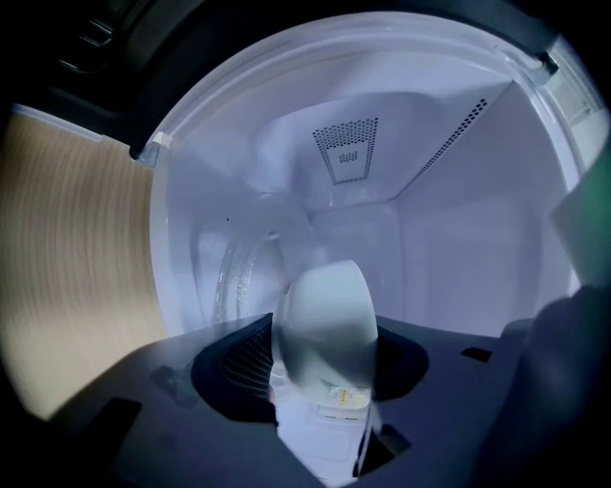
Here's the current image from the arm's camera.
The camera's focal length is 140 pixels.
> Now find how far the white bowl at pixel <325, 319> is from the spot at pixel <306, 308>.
1.2cm
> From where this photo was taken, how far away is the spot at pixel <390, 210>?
24.8cm
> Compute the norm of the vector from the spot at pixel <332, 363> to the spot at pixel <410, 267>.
23.1cm
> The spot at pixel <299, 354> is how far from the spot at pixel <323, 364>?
1.4cm
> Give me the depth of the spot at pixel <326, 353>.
6.5cm
